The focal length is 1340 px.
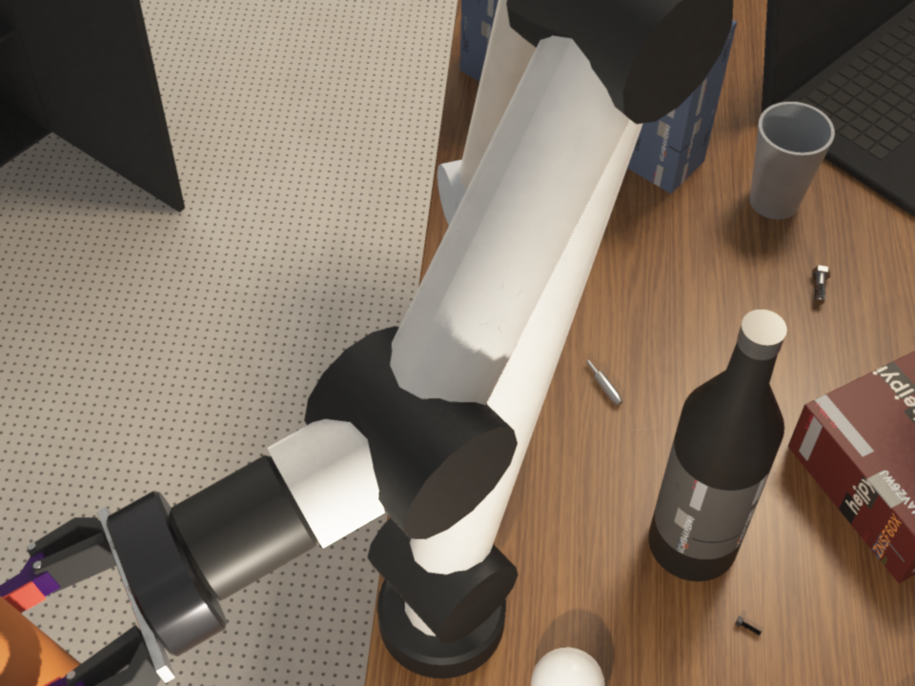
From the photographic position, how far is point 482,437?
0.675 meters

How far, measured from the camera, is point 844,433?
1.122 metres

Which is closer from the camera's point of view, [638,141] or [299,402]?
[638,141]

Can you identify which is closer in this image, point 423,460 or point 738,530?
point 423,460

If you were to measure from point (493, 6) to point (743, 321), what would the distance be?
601mm

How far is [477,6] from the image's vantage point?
1.390 meters

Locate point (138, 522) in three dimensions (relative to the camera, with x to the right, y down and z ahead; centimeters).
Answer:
(-16.4, 9.2, 68.8)

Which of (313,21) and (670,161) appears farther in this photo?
(313,21)

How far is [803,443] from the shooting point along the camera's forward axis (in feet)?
3.828

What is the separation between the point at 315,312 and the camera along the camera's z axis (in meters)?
2.284

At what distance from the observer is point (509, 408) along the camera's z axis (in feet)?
2.771

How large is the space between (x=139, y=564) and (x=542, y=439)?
1.893 feet

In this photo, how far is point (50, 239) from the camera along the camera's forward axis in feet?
7.778

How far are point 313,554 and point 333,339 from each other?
0.402 m

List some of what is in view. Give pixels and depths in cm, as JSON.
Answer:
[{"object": "bottle", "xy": [721, 457], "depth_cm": 96.3}, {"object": "plug", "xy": [605, 385], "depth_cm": 121.9}]

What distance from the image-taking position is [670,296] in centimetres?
129.3

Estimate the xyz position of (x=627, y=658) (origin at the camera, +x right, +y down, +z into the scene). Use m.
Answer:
(0.136, 0.253, 1.072)

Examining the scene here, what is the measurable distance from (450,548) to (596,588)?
0.209 meters
